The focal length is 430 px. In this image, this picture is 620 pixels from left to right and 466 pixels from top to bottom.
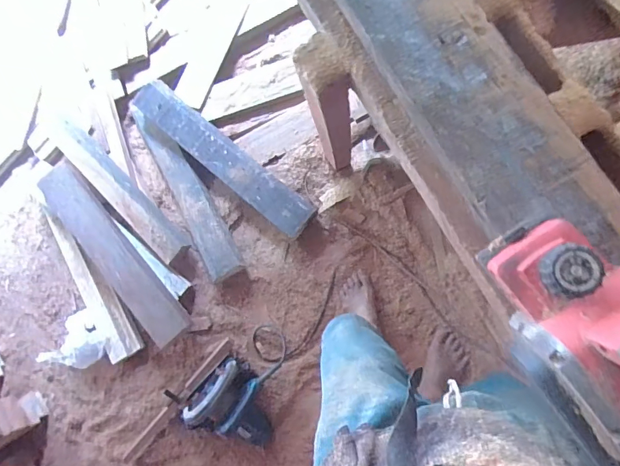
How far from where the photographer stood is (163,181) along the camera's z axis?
1265mm

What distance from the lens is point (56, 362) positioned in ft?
4.105

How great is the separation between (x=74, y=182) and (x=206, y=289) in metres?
0.461

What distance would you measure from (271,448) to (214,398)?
23.5 cm

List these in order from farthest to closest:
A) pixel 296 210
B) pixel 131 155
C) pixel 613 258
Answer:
pixel 131 155
pixel 296 210
pixel 613 258

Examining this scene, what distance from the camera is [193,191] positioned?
1190 mm

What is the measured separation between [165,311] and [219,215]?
29.5cm

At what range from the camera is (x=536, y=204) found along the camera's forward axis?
410mm

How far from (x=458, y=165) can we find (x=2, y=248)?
4.507 ft

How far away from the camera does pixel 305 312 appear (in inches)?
48.22

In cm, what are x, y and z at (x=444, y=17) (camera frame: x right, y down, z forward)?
(13.8, -22.0, 44.4)

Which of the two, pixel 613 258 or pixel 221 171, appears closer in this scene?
pixel 613 258

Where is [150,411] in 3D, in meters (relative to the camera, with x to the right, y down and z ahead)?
(-0.460, 0.517, 1.254)

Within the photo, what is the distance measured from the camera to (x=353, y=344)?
723mm

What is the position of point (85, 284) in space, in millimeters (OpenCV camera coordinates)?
(-636, 146, 1226)

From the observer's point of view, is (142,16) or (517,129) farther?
(142,16)

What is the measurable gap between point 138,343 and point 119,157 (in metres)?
0.524

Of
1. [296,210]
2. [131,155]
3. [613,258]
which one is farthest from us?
[131,155]

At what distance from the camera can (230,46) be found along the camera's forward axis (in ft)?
4.123

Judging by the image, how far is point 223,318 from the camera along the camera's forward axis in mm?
1218

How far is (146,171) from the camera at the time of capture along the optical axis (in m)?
1.263

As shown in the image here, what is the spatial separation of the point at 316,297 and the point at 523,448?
0.876m
